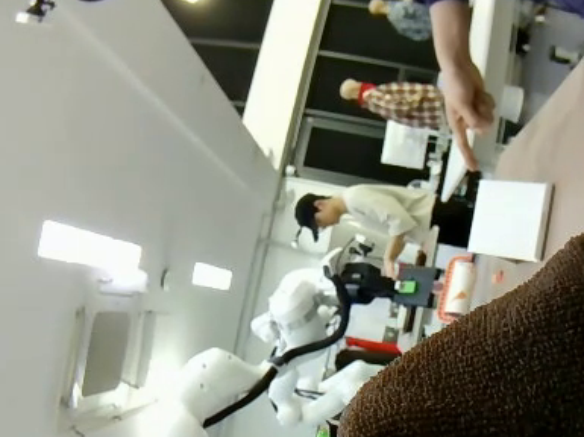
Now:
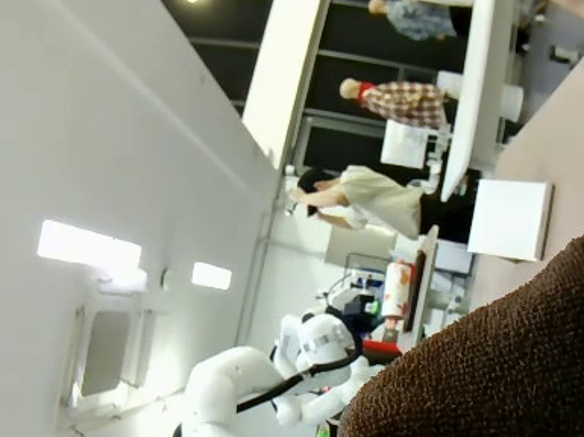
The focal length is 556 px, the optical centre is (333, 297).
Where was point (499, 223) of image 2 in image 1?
[499, 223]
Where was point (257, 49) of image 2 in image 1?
[257, 49]
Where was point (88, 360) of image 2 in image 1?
[88, 360]
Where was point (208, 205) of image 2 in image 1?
[208, 206]
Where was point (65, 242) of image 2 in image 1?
[65, 242]
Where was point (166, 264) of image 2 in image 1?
[166, 265]
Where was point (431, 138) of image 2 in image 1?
[431, 139]
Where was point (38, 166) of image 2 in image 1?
[39, 166]
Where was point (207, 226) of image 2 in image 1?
[207, 227]
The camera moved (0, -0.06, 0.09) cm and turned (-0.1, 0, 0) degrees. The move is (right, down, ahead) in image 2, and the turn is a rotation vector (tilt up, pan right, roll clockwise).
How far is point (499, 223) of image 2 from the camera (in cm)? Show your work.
Same point in image 1: (499, 223)
Lens distortion: too large to triangulate
Estimated depth ≈ 74.9 cm
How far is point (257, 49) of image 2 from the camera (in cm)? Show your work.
Same point in image 1: (257, 49)
Lens distortion: too large to triangulate
Estimated depth ≈ 513.7 cm
